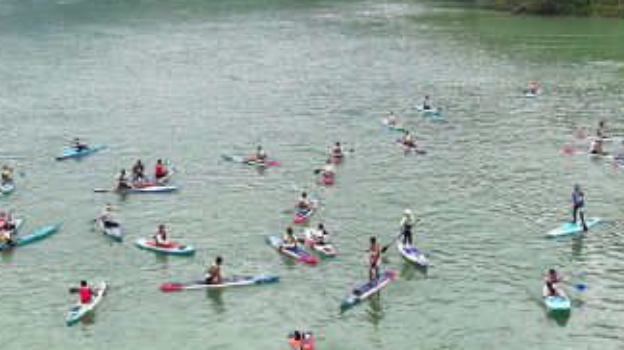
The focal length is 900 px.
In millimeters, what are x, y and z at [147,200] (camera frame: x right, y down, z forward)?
(-9034, 1403, 49247)

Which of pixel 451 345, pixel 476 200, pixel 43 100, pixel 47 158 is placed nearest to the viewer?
pixel 451 345

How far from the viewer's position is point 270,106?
70.6 meters

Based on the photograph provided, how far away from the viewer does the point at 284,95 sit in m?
74.7

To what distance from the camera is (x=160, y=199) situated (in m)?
49.6

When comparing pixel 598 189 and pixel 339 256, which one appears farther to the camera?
pixel 598 189

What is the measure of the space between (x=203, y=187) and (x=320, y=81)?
3056 cm

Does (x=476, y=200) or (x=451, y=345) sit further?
(x=476, y=200)

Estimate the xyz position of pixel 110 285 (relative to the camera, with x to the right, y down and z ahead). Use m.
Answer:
(-8.48, 4.65, 37.95)

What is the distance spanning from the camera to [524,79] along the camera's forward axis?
77.3 metres

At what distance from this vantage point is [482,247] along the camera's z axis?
134 ft

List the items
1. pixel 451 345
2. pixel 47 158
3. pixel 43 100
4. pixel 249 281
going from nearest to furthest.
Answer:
pixel 451 345
pixel 249 281
pixel 47 158
pixel 43 100

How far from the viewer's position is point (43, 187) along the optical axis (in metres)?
51.6

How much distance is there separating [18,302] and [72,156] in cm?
2213

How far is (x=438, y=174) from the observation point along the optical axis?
170 feet

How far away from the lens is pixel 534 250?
40194mm

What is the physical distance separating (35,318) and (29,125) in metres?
34.1

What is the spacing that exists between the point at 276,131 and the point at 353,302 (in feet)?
94.0

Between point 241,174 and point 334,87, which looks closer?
point 241,174

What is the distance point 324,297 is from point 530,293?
8227 mm

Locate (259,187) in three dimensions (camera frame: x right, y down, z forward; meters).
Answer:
(-3.00, 0.68, 50.80)

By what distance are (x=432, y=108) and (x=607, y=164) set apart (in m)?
16.6

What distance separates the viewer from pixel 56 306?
36.1m
